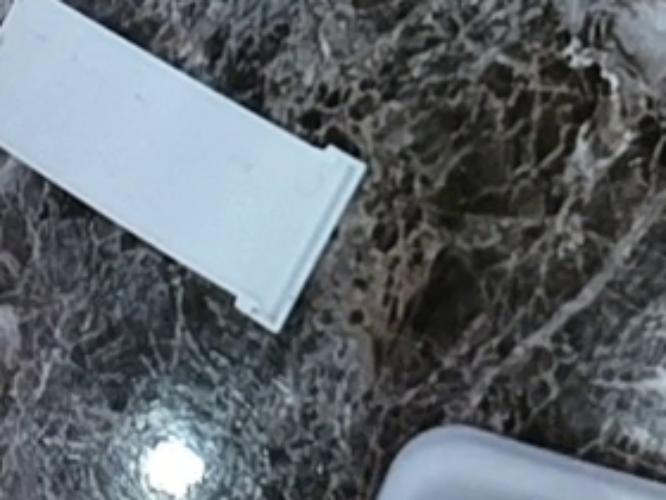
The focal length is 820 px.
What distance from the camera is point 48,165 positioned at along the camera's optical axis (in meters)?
0.119

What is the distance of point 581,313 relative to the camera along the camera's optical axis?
0.112m

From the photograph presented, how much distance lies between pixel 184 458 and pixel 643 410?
6.8 cm

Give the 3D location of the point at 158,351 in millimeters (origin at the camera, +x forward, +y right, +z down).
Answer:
(121, -26, 15)

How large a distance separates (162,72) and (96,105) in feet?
0.038

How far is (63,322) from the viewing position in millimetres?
122

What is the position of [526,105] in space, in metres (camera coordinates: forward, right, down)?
(0.110, 0.027, -0.020)

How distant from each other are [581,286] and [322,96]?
4.5 centimetres

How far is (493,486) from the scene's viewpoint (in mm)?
100

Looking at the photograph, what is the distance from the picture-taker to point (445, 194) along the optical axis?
11.3cm

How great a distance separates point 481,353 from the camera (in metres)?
0.114

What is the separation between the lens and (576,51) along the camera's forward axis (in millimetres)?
109

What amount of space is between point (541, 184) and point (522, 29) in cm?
2.2

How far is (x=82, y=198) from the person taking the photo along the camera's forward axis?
0.119 meters

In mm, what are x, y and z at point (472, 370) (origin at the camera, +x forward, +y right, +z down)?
(114, 19, 17)

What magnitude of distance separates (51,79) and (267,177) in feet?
0.123

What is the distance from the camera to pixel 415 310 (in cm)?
11.5
